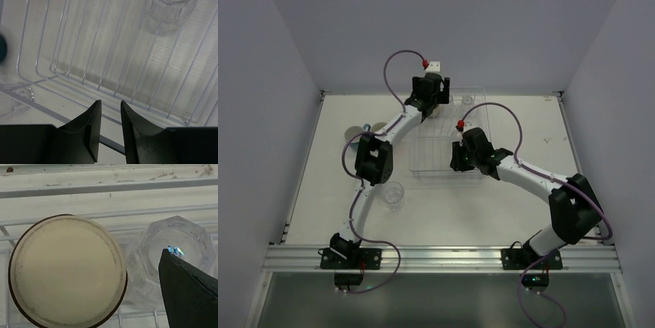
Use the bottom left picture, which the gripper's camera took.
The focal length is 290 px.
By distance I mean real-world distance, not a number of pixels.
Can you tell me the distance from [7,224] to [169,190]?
163 mm

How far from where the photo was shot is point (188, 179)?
0.971ft

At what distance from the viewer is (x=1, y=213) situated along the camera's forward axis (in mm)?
274

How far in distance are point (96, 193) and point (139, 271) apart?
0.087 meters

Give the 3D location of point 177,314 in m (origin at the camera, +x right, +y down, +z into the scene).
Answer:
(0.028, 0.028, 0.123)

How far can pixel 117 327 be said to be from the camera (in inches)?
10.24

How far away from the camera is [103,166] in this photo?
298 mm

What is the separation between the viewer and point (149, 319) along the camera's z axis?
264 mm

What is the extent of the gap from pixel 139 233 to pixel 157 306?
2.65 inches

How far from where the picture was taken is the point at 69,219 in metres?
0.159

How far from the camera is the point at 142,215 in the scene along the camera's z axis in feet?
0.944

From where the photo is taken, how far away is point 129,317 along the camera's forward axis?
0.263m

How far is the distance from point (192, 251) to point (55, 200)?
13.8cm

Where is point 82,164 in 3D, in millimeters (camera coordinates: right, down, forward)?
(-28, -85, 298)

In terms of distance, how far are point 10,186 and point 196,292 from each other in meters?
0.233

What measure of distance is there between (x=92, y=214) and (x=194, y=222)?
0.099m

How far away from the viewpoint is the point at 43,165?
0.294 m

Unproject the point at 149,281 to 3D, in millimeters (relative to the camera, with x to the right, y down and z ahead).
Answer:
(36, 32, 268)
